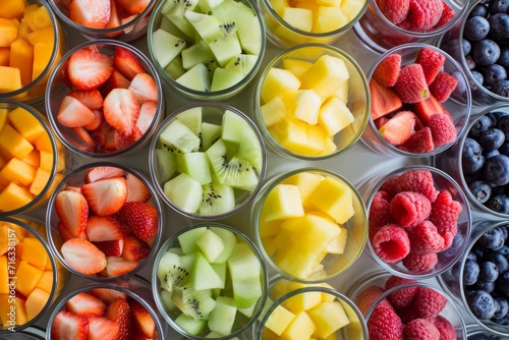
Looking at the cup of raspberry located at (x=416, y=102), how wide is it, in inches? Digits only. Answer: 3.0
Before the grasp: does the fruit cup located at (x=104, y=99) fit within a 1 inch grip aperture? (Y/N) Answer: N
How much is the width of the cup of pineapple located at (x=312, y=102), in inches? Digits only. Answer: 2.9
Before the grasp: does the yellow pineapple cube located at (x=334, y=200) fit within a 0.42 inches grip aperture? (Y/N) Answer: N
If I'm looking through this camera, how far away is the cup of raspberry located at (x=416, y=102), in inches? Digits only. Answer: 19.3
